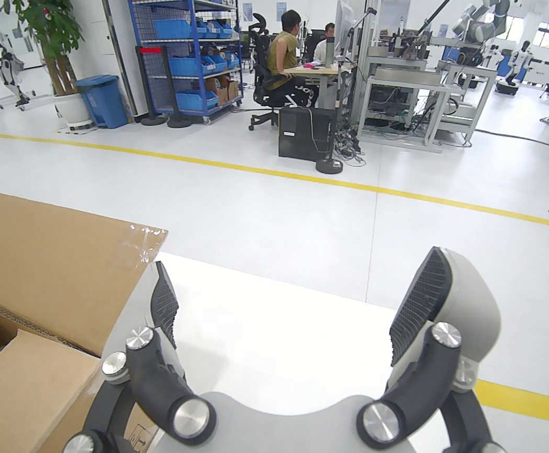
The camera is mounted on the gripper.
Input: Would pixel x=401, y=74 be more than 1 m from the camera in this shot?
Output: yes
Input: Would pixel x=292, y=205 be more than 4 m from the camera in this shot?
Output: no
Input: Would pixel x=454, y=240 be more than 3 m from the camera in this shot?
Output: no
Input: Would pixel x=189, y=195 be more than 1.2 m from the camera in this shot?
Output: yes
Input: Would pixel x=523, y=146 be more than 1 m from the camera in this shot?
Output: yes
